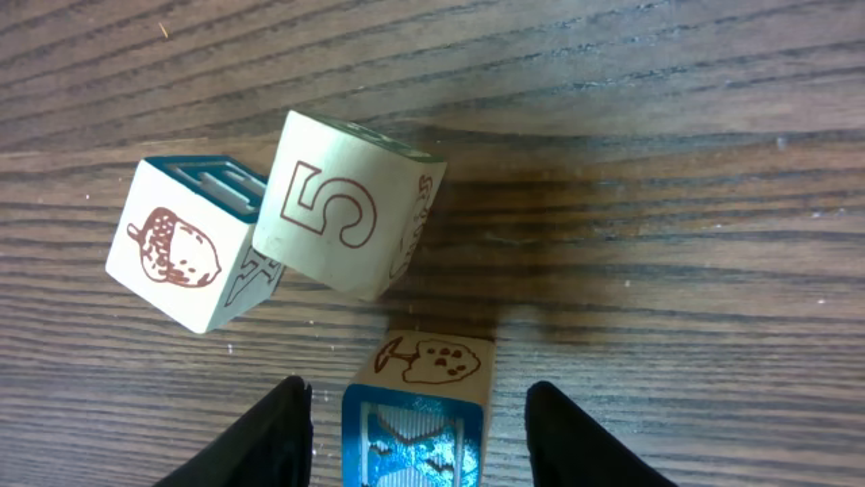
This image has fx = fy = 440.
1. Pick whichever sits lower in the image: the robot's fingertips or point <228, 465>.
Point <228, 465>
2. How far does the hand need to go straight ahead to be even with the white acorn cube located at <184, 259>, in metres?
Roughly 0.015 metres
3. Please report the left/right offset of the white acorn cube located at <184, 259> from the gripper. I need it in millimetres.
54 millimetres to the left
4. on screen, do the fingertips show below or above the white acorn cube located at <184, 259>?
Below
